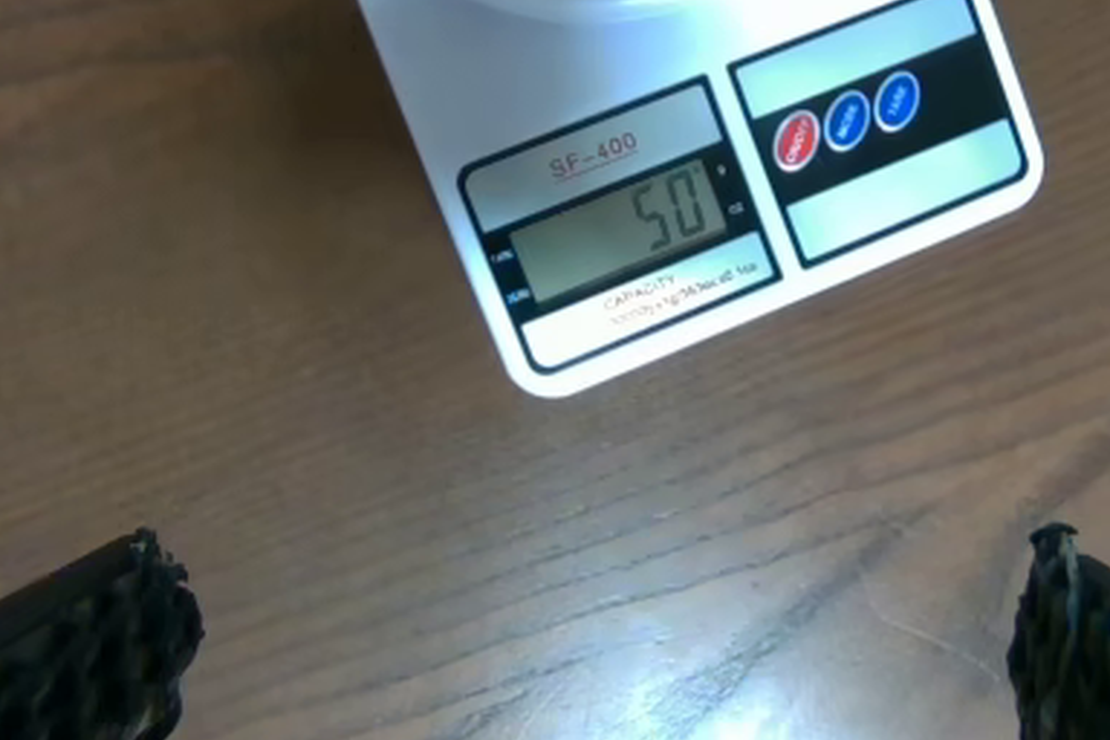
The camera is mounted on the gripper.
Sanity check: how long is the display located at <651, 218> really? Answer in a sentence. The longest side of the display located at <651, 218> is approximately 0.053 metres.
